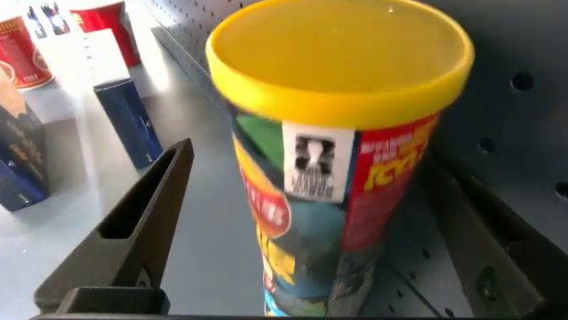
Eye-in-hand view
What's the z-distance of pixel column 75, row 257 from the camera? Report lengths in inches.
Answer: 2.8 in
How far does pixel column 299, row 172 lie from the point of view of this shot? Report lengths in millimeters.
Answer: 79 mm
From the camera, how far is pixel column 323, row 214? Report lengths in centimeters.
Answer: 8.8 cm
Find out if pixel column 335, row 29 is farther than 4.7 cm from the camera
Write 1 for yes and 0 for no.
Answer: 1
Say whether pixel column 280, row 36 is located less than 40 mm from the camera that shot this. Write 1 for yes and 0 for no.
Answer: 0
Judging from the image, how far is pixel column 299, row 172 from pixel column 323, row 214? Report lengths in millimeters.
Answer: 17 mm
